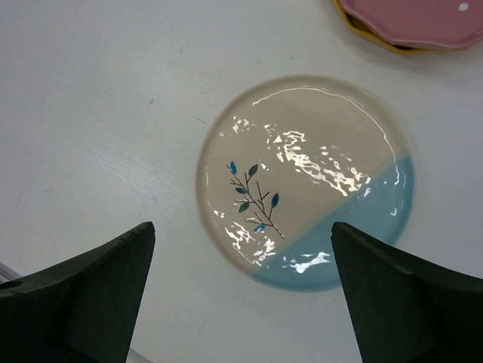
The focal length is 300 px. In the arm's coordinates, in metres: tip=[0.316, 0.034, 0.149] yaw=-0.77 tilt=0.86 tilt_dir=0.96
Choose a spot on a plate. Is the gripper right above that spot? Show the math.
Plate: at (306, 154)
Where the gripper would land: (270, 207)
Error right in the image ~ 0.036 m
Error up in the image ~ 0.053 m
Image right, in the arm's axes = (cos(yaw), sin(yaw)) = (cos(-0.77), sin(-0.77)) = (0.718, -0.696)
Image up, in the arm's axes = (-sin(yaw), cos(yaw)) = (0.696, 0.718)
Move = error right * image right + error up * image up = 0.036 * (0.718, -0.696) + 0.053 * (0.696, 0.718) = (0.063, 0.013) m
Target = tip + move = (0.316, 0.034) + (0.063, 0.013) = (0.379, 0.047) m
Length of the move = sqrt(0.063**2 + 0.013**2) = 0.064 m
Lined up (within 0.02 m)? 0.064 >= 0.02, so no
